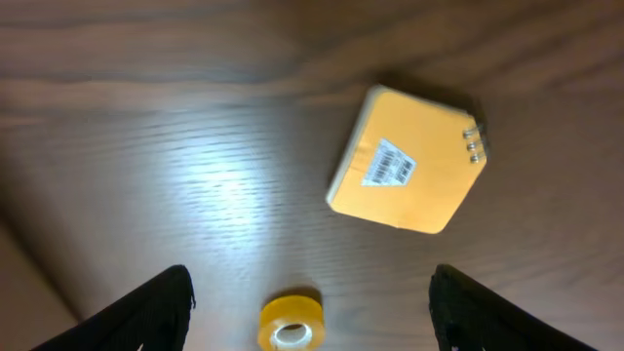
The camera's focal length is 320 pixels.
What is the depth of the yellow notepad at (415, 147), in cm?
20.2
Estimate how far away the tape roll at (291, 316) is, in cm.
25.9
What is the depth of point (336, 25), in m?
0.161
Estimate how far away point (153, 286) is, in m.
0.079
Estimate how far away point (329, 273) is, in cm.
24.9
